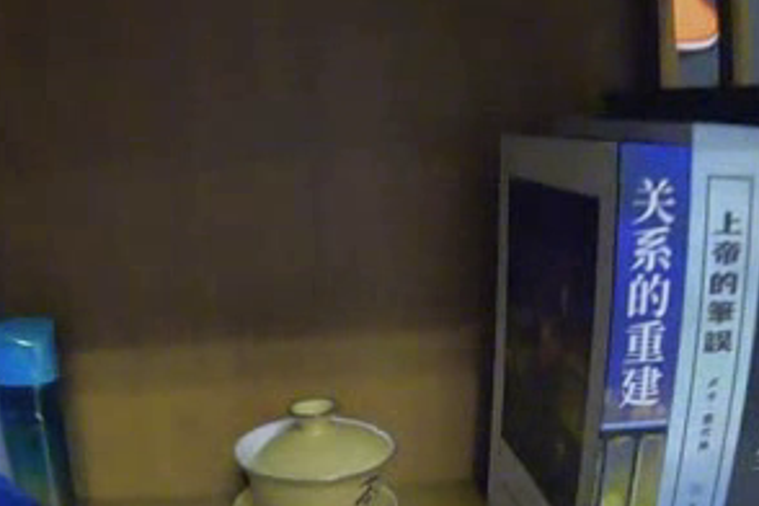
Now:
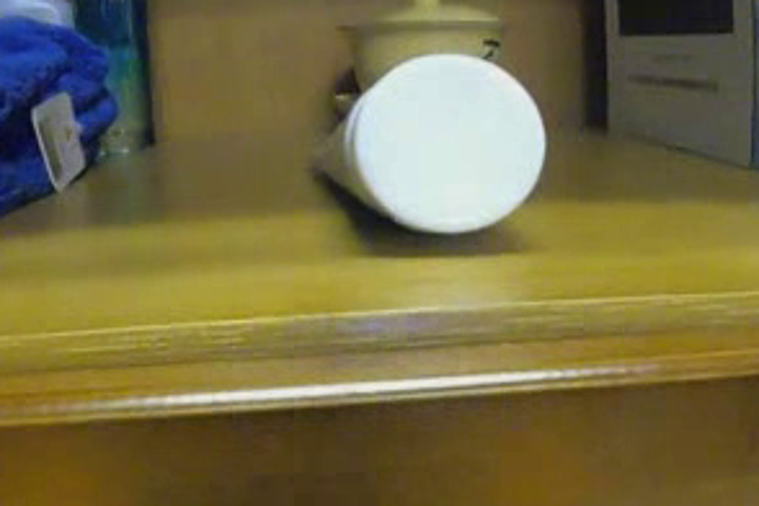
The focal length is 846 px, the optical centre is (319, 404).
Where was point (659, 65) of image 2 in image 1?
[522, 498]
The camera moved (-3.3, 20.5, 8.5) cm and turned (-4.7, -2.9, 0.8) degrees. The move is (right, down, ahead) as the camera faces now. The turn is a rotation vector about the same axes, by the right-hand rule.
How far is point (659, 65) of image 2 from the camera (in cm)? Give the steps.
In image 1: (522, 498)
Lens distortion: too large to triangulate
Depth by eye ≈ 35.6 cm
